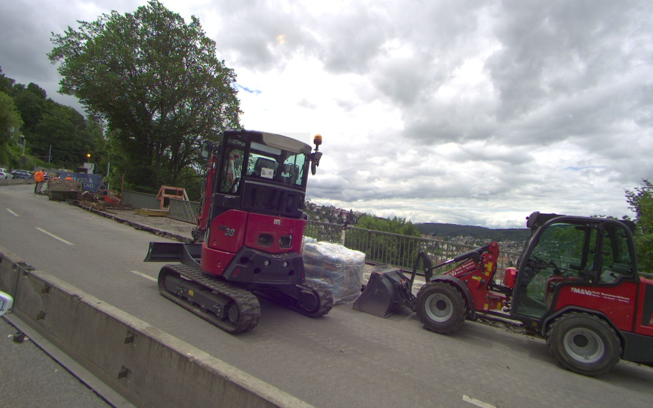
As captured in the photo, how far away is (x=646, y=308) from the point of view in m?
4.23

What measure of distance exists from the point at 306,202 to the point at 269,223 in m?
0.63

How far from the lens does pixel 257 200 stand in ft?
14.6

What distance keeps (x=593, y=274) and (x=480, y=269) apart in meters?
1.43

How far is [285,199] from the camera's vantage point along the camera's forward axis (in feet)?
15.0

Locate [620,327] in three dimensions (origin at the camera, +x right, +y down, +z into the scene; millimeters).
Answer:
(3757, 1415, 4314)

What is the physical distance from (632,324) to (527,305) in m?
1.16

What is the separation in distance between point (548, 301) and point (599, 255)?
3.07 ft

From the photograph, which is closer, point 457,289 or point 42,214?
point 457,289

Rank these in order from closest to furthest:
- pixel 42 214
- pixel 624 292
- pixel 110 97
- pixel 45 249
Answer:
1. pixel 624 292
2. pixel 45 249
3. pixel 42 214
4. pixel 110 97

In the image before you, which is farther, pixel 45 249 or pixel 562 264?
pixel 45 249

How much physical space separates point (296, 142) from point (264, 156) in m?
0.50

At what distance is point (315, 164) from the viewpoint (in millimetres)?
4963

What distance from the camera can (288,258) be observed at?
4.53 meters

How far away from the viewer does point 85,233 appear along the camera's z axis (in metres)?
10.1

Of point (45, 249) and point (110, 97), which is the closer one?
point (45, 249)

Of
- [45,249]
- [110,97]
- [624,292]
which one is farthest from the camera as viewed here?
[110,97]

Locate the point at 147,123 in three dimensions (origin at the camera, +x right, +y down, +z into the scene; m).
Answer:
(-11.88, -5.67, 22.12)

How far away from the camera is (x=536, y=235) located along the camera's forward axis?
550cm

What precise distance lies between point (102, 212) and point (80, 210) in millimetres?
1430

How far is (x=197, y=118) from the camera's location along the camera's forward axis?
26.0 meters

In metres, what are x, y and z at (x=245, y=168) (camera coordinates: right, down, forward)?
(-1.10, -0.58, 4.48)

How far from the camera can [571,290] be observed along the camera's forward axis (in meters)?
4.60
